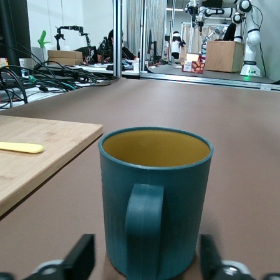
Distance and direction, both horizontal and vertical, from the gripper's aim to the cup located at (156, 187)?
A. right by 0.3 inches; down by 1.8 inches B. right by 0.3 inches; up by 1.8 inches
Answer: B. right by 0.3 inches; up by 1.8 inches
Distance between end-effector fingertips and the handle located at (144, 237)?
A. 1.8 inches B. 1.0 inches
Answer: A. 1.8 inches
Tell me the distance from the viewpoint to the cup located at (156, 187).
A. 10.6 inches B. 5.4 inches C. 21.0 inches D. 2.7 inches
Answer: B. 5.4 inches
